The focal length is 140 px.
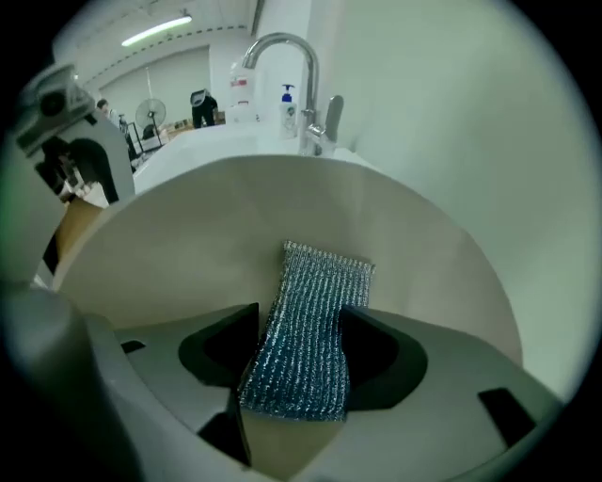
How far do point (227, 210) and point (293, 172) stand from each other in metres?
0.065

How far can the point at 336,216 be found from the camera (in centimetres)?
13.2

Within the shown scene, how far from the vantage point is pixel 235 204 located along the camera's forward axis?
4.48 inches

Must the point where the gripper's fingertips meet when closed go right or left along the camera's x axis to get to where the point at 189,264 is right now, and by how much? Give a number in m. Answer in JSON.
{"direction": "left", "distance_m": 0.087}

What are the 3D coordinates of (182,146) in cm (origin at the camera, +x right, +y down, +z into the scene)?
(-43.7, -34.1, 38.5)

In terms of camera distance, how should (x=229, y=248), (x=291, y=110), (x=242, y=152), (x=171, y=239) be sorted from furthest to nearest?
1. (x=242, y=152)
2. (x=291, y=110)
3. (x=229, y=248)
4. (x=171, y=239)

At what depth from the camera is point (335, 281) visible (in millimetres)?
106

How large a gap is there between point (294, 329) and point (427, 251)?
136mm

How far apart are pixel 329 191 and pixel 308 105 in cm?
26.1

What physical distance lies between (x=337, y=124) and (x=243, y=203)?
0.248 metres

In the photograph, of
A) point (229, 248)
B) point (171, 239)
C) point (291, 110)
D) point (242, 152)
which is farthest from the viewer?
point (242, 152)

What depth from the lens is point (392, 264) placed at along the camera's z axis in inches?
5.10

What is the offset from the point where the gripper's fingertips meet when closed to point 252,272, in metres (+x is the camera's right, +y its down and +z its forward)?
(-0.038, -0.020, 0.023)

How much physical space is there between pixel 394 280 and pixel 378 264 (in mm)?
24

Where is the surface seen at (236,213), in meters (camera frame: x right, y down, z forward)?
(-0.055, -0.021, 0.116)

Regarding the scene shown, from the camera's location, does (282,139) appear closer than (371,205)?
No

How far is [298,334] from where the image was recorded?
85mm

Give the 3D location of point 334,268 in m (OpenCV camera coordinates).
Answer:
(0.027, 0.025, 0.111)

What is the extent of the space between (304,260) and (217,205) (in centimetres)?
8.4

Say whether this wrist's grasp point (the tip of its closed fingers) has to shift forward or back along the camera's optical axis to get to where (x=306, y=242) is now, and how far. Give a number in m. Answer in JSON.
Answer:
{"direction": "forward", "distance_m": 0.034}

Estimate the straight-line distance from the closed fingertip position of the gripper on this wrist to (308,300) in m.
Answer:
0.016

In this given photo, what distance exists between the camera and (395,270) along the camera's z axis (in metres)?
0.128

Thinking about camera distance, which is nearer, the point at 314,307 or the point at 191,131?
the point at 314,307

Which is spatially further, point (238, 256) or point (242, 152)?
point (242, 152)

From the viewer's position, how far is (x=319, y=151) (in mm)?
317

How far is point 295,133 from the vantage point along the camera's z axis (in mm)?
398

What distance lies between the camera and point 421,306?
0.108 meters
